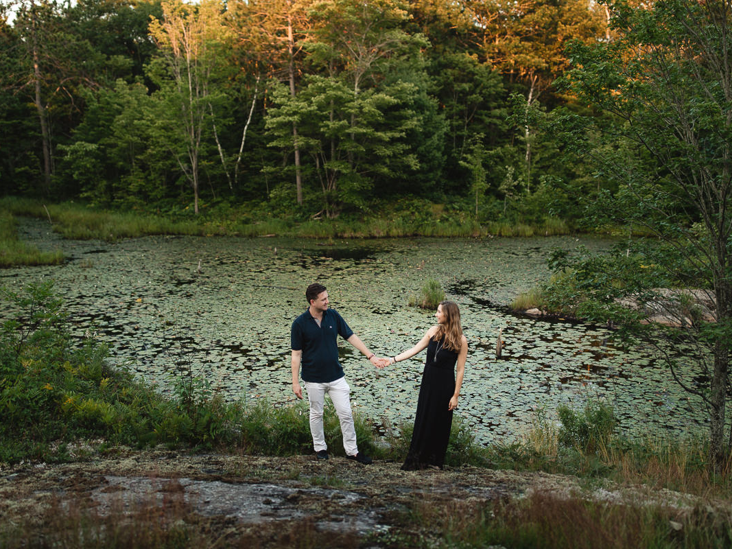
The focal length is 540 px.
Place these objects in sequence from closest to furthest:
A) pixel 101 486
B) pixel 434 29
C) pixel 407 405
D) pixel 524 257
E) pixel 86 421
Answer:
pixel 101 486
pixel 86 421
pixel 407 405
pixel 524 257
pixel 434 29

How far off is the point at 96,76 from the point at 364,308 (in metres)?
12.9

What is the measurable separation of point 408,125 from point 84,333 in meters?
20.8

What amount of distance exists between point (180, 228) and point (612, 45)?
2397cm

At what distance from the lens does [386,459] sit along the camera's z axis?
5803mm

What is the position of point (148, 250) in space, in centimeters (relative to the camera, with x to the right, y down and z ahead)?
(-881, -99, 2175)

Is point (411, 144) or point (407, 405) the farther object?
point (411, 144)

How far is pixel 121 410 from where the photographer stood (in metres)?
6.31

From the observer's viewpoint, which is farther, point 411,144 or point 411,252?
point 411,144

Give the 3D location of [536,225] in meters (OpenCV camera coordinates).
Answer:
(8.72, -2.51, 27.87)

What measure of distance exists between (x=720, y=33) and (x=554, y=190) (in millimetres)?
2237

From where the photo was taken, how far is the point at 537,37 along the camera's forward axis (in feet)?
114

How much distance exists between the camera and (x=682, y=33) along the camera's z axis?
589 cm

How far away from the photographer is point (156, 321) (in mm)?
11411

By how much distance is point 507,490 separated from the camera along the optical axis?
441 centimetres

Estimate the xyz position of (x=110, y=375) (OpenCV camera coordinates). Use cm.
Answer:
(-381, 151, 799)

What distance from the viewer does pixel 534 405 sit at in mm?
7558

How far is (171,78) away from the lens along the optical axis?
120 ft

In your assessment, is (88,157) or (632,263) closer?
(632,263)

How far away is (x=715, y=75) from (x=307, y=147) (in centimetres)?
2399

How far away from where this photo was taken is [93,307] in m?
12.4

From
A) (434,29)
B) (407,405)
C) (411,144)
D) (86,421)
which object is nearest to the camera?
(86,421)

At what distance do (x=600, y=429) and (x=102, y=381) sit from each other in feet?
20.4
